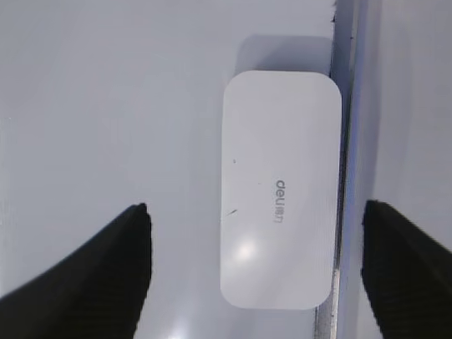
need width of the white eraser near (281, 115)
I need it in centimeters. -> 6.1 cm.
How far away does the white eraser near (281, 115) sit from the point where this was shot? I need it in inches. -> 8.4 in.
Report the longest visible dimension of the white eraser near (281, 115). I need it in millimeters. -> 130 mm.
